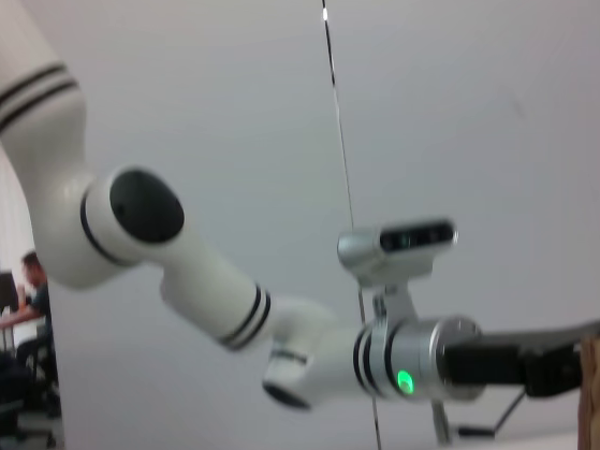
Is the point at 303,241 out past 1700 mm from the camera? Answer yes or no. no
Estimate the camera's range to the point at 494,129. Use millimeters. 887 mm
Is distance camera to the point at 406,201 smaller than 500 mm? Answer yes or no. no
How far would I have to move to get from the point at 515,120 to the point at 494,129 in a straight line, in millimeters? 32 mm
